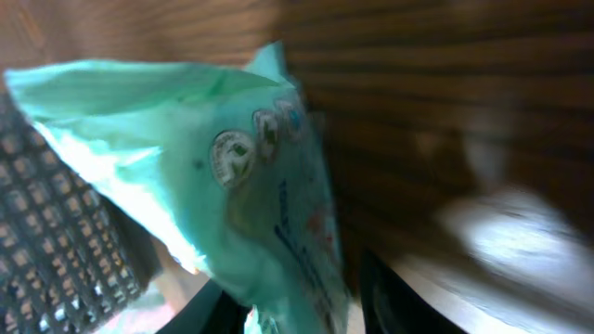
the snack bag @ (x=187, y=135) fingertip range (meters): 0.06
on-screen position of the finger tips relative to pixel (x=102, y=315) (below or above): above
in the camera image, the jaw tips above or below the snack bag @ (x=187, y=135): below
